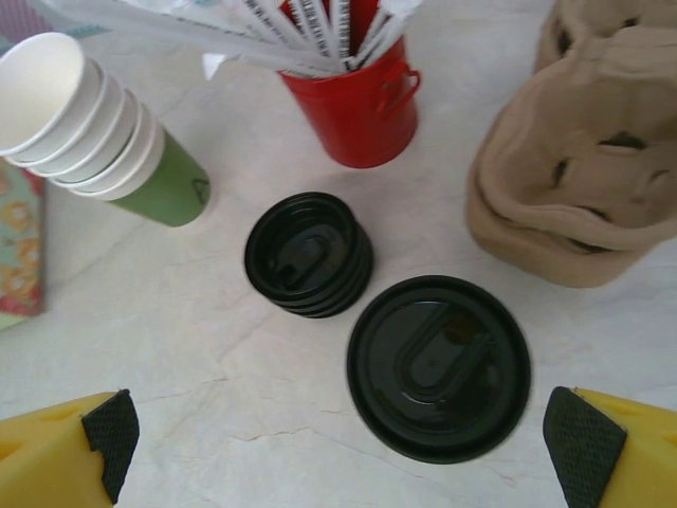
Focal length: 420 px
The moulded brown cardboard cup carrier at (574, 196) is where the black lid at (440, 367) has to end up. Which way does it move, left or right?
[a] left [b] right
[b]
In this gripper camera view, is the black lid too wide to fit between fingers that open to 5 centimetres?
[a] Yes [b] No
[a]
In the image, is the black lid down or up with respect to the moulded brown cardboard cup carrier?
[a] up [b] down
[b]
